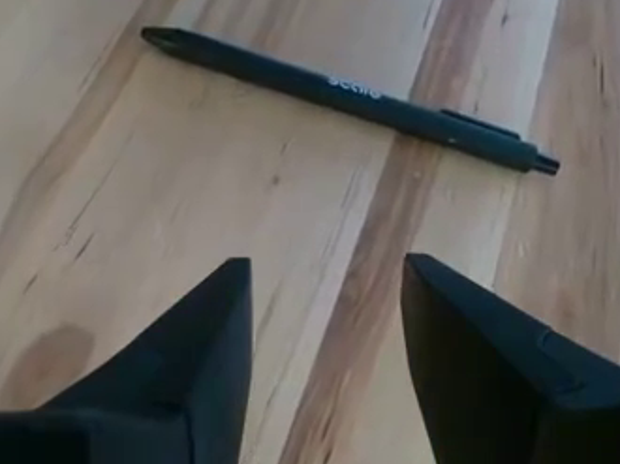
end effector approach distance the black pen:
10.2 centimeters.
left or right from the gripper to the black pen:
Right.
